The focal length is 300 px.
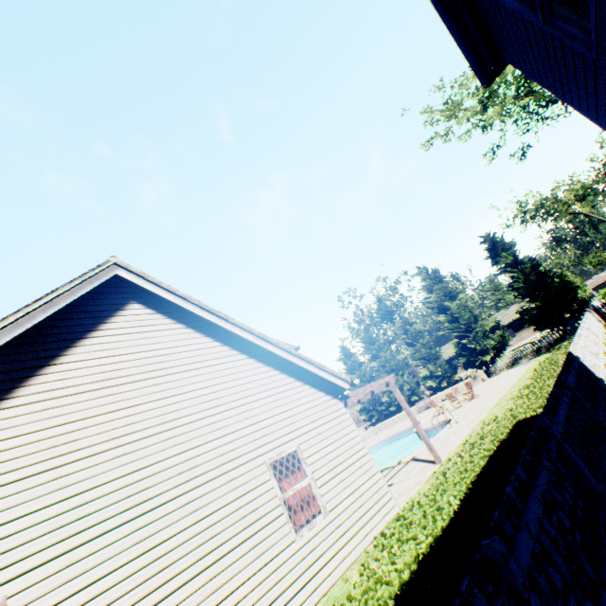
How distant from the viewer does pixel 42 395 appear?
16.7 feet

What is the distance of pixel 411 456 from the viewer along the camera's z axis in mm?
13375

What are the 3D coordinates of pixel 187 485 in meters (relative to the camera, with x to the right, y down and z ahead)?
(-2.08, 3.30, 5.48)

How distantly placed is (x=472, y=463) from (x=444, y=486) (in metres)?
1.18

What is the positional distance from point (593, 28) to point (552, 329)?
33.0 meters

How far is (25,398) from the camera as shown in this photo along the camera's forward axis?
16.2ft

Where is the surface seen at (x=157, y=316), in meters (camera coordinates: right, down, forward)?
(-3.45, 0.33, 7.19)

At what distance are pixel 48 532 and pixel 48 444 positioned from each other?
1.20m

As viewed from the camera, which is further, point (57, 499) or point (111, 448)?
point (111, 448)

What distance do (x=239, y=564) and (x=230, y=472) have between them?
143 centimetres

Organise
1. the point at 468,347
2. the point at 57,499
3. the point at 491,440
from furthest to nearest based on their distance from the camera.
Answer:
the point at 468,347 > the point at 491,440 > the point at 57,499

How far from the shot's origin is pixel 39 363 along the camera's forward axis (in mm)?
5324

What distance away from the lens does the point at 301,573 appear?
18.6ft

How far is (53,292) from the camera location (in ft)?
18.7

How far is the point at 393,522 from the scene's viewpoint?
23.6 ft

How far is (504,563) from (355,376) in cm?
4076

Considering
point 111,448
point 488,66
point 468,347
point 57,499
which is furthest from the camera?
point 468,347

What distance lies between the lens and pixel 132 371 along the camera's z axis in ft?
20.1

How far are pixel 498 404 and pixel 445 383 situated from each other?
19104 millimetres

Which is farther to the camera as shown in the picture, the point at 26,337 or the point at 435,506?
the point at 435,506

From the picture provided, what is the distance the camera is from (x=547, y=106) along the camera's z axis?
69.1 ft

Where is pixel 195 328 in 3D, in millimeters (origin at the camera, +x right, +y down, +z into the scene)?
(-2695, 629, 7598)

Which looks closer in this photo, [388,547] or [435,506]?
[388,547]
